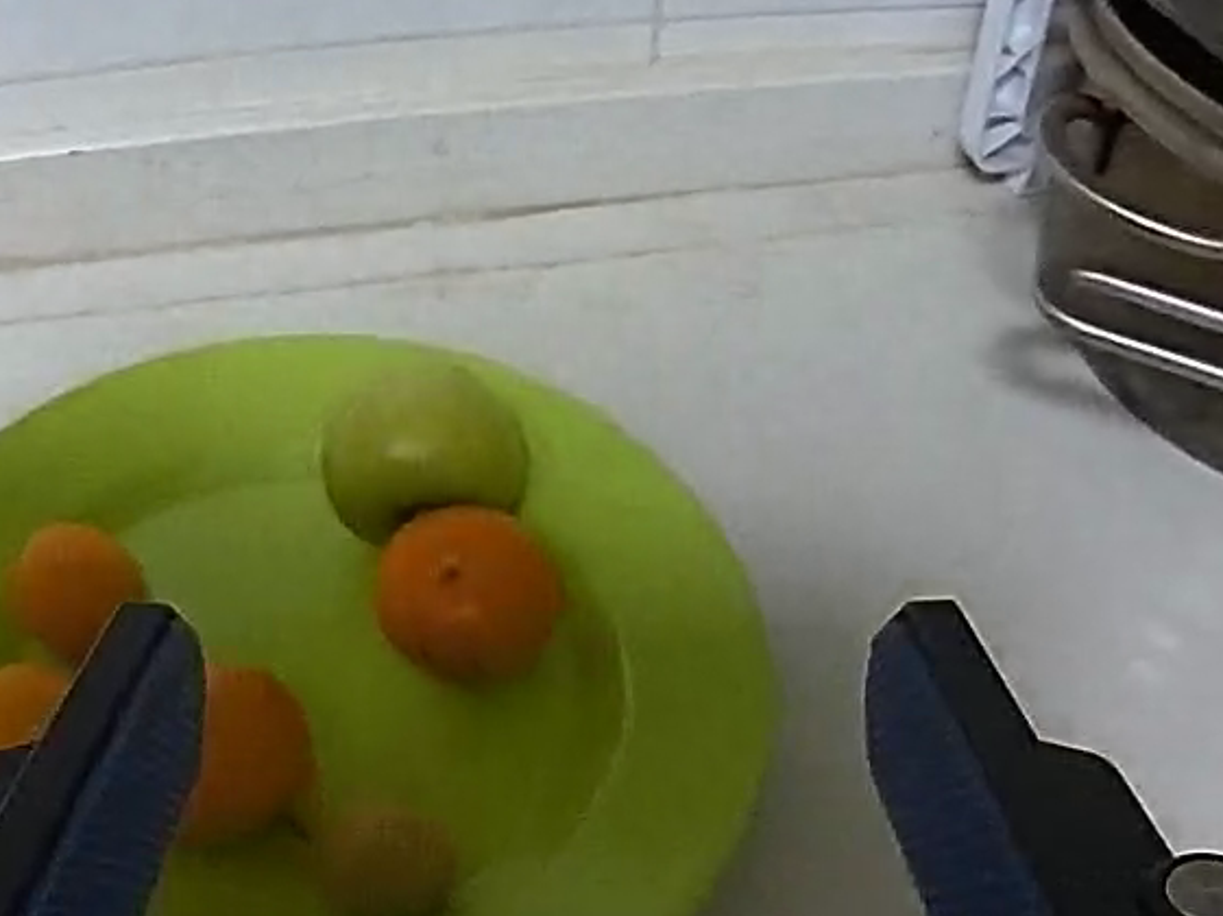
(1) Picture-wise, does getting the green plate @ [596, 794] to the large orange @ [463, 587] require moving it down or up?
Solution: up
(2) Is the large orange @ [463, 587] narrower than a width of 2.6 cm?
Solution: no
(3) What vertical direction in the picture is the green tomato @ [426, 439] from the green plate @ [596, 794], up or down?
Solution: up
